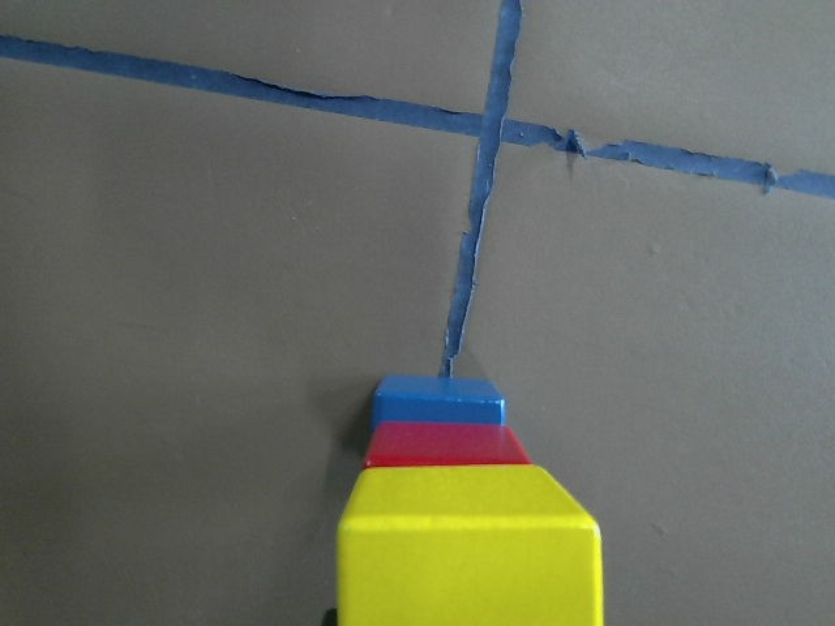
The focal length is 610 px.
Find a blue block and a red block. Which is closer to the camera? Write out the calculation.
Blue block: at (405, 398), depth: about 22.5 cm
Red block: at (401, 444), depth: about 19.5 cm
Depths: 19.5 < 22.5
Closer: red block
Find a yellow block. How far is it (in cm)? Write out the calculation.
Location: (465, 544)
Opposite edges: (338, 545), (600, 545)
Size in pixels = 600 - 338 = 262 px
Physical size: about 5.4 cm
Distance from the camera = focal length * physical size / size in pixels = 610 * 5.4 / 262 = 12.6 cm
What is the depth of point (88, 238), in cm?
27.5
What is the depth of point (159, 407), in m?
0.278
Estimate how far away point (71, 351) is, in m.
0.277
